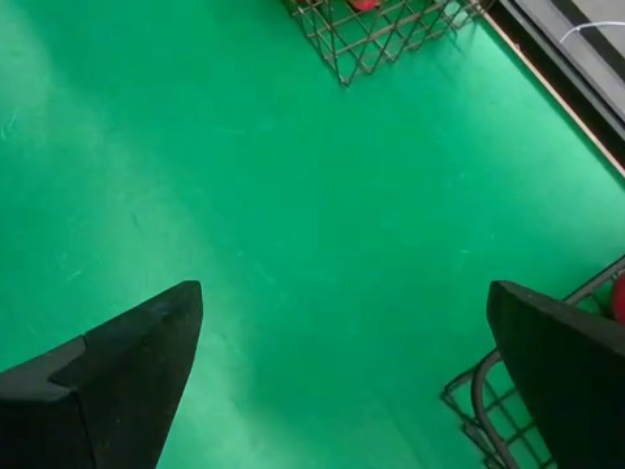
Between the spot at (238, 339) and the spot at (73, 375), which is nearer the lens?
the spot at (73, 375)
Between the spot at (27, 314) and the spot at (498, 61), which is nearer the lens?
the spot at (27, 314)
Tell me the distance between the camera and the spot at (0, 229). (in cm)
32.6 cm
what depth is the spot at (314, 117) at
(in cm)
36.8 cm
